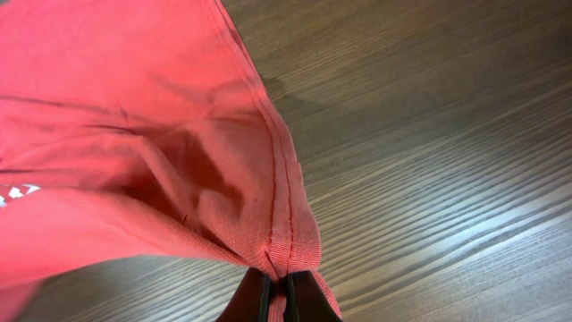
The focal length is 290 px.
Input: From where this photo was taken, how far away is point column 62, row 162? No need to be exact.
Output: ~326 millimetres
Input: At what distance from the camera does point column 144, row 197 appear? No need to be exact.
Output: ~321 millimetres
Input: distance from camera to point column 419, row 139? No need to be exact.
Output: ~330 millimetres
